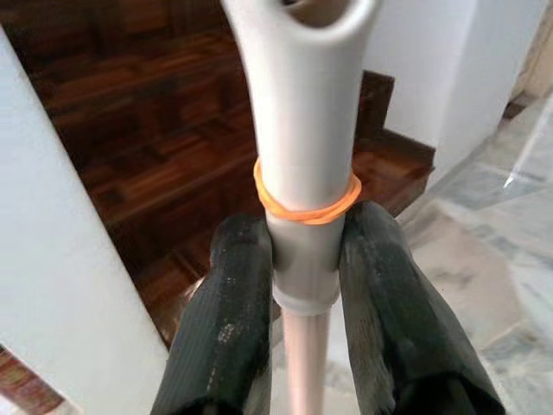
camera distance: the pale broom handle located at column 304, row 181 less than the surface at column 129, row 54?
=> Yes
quick q: the surface at column 416, row 39 under 1.5 metres from the cam?
=> Yes
Guess how far the surface at column 518, row 398 is from the lens.
=> Approximately 0.740 metres
What depth does the camera see the surface at column 262, row 252 at?
=> Approximately 0.076 metres
Which of the surface at column 414, row 181 and the surface at column 154, row 147 is at the front, depth-wise?
=> The surface at column 154, row 147
how far is it the surface at column 154, row 147 to the pale broom handle located at column 304, row 181
=> Approximately 0.851 metres
